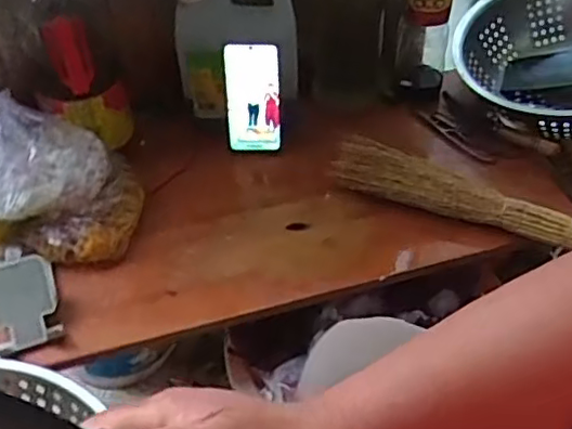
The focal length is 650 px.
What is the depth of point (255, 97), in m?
0.895
